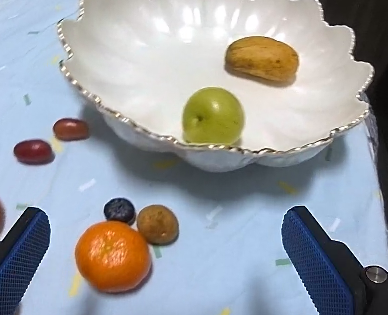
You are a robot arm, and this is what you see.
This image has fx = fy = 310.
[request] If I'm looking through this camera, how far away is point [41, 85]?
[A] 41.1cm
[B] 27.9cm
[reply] B
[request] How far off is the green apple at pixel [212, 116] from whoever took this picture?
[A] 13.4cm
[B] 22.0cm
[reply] B
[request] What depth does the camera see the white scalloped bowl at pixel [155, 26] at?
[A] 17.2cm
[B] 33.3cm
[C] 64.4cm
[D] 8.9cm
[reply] B
